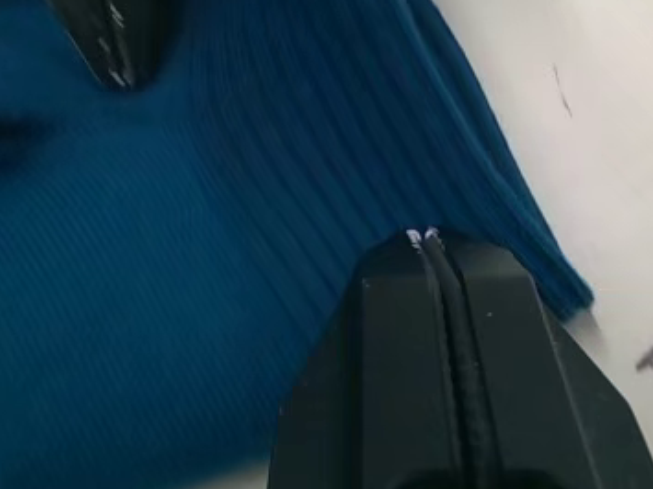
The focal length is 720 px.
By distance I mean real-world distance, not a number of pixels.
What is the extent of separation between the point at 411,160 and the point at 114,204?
0.044m

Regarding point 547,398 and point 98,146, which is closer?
point 547,398

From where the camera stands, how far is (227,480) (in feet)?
0.317

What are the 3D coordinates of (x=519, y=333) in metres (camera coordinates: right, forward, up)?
(0.019, 0.069, -0.008)

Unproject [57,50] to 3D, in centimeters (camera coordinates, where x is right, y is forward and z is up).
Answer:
(-4.5, 12.1, 3.3)

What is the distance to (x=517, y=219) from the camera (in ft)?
0.331

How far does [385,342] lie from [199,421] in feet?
0.120

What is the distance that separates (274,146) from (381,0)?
0.028m

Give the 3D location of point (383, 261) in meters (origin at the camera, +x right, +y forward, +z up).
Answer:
(0.007, 0.084, -0.002)

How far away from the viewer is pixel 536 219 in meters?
0.104

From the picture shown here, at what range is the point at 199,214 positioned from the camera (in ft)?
0.349

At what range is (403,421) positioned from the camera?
0.062 meters

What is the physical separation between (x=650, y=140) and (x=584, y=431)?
70 mm

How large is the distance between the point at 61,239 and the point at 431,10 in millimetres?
70

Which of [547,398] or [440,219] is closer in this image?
[547,398]

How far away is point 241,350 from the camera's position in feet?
0.318

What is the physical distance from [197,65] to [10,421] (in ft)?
0.195

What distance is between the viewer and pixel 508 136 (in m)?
0.116

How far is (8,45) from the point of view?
0.120 metres

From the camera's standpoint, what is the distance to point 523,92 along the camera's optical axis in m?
0.120

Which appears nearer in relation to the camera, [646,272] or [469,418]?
[469,418]
